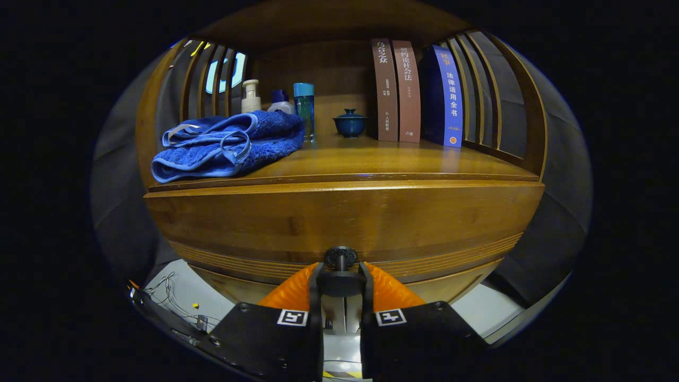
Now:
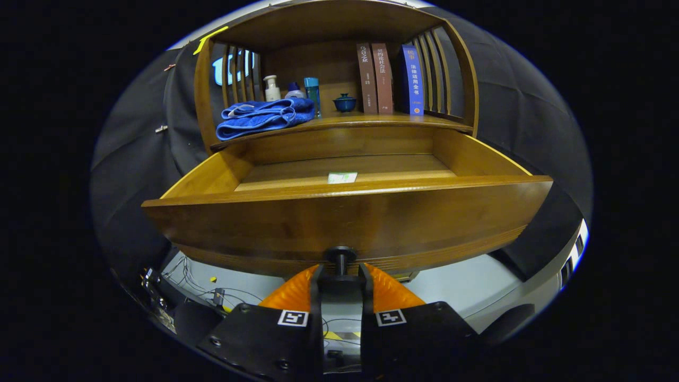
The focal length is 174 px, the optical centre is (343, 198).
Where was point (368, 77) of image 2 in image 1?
[388, 86]
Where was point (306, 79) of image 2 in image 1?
[297, 85]
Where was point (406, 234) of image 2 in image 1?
moved
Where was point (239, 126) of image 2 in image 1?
[174, 162]
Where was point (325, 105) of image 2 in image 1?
[322, 125]
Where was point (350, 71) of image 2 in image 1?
[361, 79]
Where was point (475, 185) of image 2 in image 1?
moved
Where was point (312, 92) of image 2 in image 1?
[303, 104]
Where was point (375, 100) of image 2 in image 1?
[396, 120]
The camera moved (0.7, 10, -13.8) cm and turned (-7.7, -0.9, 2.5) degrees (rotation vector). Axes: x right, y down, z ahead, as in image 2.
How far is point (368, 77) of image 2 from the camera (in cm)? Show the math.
Match in image 1: (388, 86)
Lens distortion: too large to triangulate
Estimated depth ≈ 33.7 cm
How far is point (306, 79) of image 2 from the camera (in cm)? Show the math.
Match in image 1: (297, 85)
Lens distortion: too large to triangulate
Estimated depth ≈ 35.3 cm
